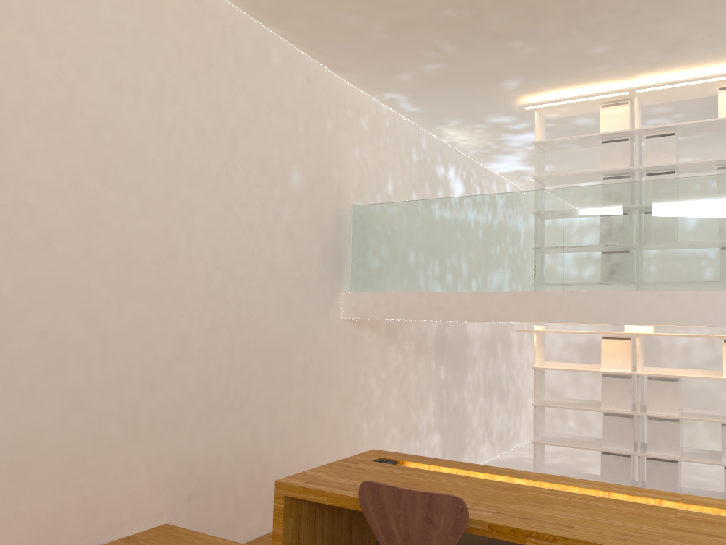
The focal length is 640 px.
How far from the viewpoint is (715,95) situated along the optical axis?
18.1 feet

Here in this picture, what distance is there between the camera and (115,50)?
355 cm

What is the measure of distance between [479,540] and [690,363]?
7265mm

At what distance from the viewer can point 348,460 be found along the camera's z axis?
9.30ft

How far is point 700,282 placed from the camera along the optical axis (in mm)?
4186

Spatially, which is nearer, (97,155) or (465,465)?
(465,465)

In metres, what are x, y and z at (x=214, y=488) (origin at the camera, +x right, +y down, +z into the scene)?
(-0.96, 1.40, 4.15)

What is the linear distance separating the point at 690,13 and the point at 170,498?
4538mm

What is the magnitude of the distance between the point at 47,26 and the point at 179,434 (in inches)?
93.3

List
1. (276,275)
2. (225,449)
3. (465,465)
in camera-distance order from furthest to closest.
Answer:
1. (276,275)
2. (225,449)
3. (465,465)

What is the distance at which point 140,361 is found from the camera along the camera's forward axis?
3.66 metres

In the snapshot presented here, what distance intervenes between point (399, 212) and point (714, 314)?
96.8 inches

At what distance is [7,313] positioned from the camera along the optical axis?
3007 mm

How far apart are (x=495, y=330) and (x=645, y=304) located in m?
4.56

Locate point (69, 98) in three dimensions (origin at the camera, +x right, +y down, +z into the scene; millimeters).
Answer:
(-1515, -898, 3304)

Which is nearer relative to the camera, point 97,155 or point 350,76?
point 97,155

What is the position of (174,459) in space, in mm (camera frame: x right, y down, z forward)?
(-1137, 1126, 3862)

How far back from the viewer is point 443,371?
7.26 meters

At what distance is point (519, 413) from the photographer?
31.5ft

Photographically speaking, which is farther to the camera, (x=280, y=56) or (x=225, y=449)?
(x=280, y=56)

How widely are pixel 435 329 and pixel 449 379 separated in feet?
2.35

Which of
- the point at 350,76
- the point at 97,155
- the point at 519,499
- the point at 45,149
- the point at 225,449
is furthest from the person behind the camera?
the point at 350,76

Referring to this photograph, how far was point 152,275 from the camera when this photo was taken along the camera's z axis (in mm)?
3740
